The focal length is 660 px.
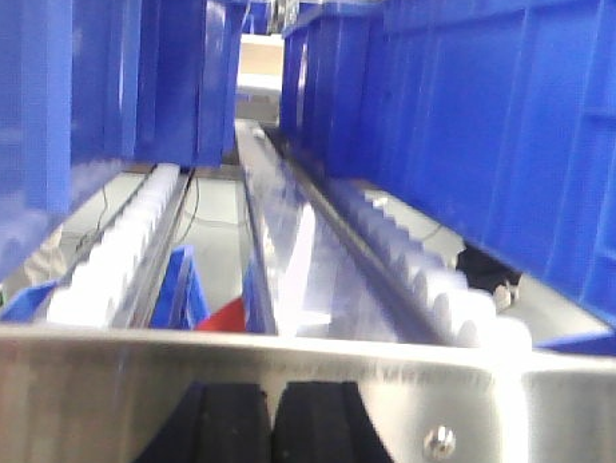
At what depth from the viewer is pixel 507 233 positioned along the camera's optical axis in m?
0.365

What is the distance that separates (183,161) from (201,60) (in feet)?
0.335

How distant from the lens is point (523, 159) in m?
0.357

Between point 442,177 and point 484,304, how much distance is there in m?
0.162

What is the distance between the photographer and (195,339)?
0.644ft

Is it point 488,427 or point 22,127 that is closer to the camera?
point 488,427

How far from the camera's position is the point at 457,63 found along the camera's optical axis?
0.454m

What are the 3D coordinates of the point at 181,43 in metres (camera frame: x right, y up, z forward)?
(-0.124, 0.184, 0.648)

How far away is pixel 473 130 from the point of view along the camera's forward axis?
42.1cm

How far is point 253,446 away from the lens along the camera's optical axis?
0.090 meters

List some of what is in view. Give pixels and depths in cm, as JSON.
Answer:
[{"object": "steel rail", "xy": [8, 455], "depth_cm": 18.4}]

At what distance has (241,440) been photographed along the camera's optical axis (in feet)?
0.298

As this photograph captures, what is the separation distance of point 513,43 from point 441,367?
22.9cm

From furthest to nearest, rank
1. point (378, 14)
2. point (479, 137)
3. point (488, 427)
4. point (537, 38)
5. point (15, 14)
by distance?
point (378, 14), point (479, 137), point (537, 38), point (15, 14), point (488, 427)

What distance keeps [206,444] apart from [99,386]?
0.112m

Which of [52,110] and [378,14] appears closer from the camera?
[52,110]

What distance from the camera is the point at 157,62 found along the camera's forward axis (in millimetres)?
642

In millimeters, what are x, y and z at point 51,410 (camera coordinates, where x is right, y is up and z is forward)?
(-73, -51, 187)
